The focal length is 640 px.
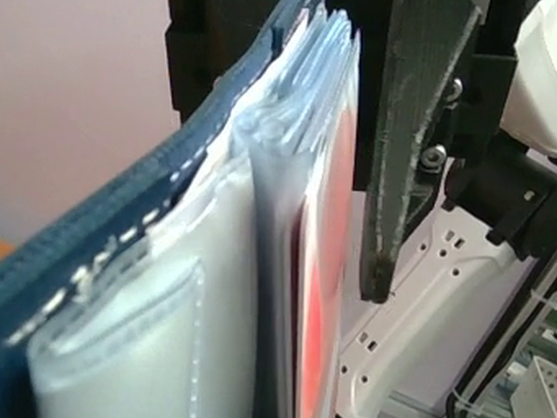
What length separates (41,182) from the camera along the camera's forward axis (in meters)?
0.790

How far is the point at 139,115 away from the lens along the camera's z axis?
2.490 ft

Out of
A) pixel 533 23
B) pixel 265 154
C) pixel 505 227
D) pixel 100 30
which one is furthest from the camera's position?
pixel 100 30

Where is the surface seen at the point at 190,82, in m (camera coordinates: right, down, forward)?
(-0.028, -0.040, 0.205)

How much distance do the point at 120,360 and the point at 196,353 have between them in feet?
0.044

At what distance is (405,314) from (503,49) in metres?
0.326

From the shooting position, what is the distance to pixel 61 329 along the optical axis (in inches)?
2.47

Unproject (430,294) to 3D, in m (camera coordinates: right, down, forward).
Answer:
(0.117, 0.066, 0.486)

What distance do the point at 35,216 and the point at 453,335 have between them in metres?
0.559

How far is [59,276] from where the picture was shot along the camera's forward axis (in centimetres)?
6.5

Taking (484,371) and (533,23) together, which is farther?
(484,371)

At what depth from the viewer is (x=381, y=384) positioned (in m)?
0.494

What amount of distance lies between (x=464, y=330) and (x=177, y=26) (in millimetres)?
722

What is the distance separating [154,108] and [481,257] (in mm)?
435

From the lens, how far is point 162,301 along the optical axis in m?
0.071

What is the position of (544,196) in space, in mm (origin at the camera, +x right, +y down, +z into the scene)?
(194, -9, 464)

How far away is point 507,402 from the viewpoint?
97.3cm

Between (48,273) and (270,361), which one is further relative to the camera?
(270,361)

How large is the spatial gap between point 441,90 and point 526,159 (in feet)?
1.180

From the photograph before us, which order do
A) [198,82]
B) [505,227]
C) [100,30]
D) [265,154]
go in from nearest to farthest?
1. [265,154]
2. [198,82]
3. [505,227]
4. [100,30]

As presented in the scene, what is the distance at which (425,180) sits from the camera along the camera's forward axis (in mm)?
183

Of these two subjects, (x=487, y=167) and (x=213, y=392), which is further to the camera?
(x=487, y=167)

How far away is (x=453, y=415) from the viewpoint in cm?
83.7
